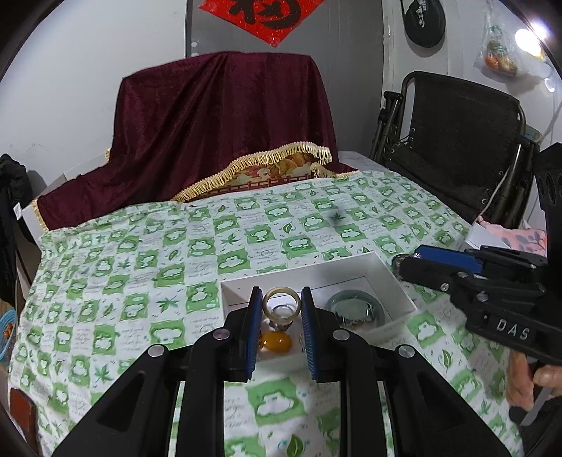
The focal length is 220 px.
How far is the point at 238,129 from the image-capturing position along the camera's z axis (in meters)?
0.373

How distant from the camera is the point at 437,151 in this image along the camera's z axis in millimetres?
564

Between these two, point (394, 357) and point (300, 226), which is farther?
point (300, 226)

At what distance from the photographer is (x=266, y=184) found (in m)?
0.490

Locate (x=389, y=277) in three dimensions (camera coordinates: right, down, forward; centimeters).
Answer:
(12.2, 4.4, 21.9)

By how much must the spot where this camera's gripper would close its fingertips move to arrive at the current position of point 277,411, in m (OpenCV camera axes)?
(-0.003, 0.118, 0.016)

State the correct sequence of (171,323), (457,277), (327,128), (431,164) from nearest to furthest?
1. (457,277)
2. (171,323)
3. (327,128)
4. (431,164)

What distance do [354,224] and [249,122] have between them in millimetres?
274

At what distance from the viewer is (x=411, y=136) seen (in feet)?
2.200

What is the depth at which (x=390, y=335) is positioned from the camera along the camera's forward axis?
0.648 ft

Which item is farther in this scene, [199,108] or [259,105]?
[259,105]

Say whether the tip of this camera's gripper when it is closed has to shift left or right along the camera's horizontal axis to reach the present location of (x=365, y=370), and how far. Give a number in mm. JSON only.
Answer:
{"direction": "right", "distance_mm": 27}

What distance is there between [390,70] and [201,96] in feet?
2.711

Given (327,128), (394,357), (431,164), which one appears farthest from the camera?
(431,164)

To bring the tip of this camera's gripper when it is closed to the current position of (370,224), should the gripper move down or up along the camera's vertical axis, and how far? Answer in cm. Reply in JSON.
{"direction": "up", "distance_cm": 6.1}

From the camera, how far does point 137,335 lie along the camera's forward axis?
191 millimetres

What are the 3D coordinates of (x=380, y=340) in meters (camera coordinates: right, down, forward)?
(0.106, 0.108, 0.194)

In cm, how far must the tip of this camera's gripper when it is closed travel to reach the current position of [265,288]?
10.6

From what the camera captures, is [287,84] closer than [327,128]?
Yes

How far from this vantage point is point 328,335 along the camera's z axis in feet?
0.265

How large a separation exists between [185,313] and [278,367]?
13.1 centimetres

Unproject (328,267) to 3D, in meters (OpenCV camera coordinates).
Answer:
(0.053, 0.032, 0.239)

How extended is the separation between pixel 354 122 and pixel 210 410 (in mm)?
967

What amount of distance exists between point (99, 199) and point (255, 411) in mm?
438

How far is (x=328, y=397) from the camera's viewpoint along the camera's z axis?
156mm

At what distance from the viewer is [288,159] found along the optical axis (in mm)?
466

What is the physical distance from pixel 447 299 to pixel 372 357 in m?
0.256
